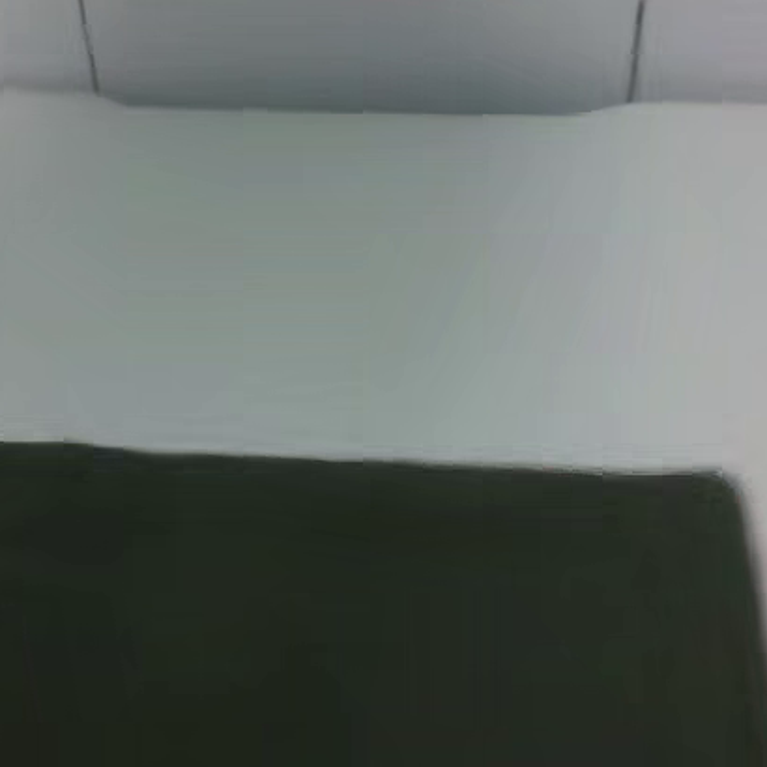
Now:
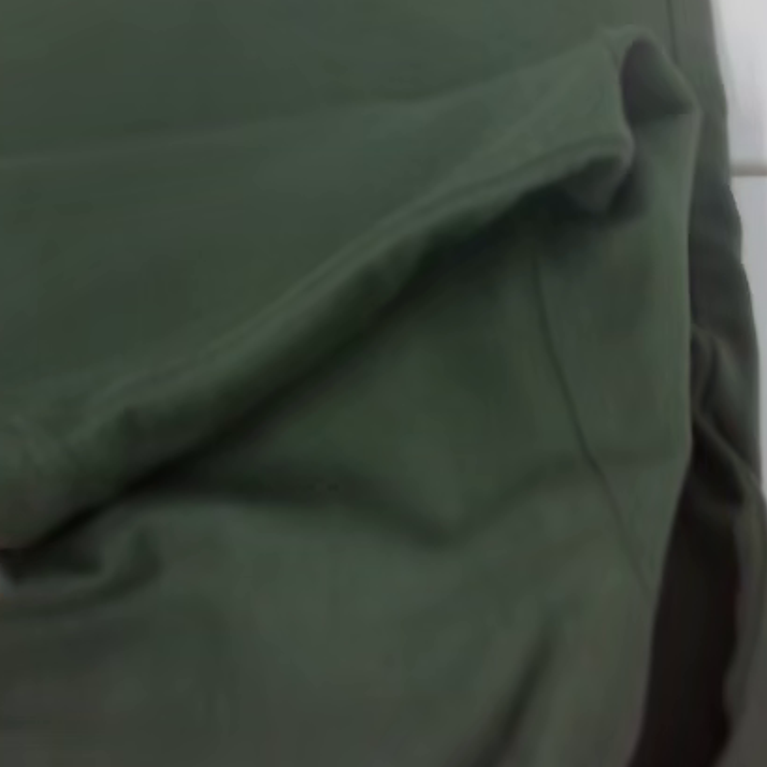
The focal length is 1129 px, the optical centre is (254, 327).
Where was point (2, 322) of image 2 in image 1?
out of view
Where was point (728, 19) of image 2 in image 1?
out of view
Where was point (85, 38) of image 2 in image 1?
[245, 737]
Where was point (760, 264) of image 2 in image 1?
out of view
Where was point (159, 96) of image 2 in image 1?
out of view
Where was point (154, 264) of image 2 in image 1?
out of view
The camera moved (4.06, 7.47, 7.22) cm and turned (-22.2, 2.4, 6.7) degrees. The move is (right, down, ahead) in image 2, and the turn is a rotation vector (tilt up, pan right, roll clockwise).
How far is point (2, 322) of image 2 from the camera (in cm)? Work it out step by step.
Match in image 1: out of view, so can't triangulate
Estimated depth: about 30.3 cm
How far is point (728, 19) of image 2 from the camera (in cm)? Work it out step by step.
Match in image 1: out of view, so can't triangulate
Estimated depth: about 31.2 cm
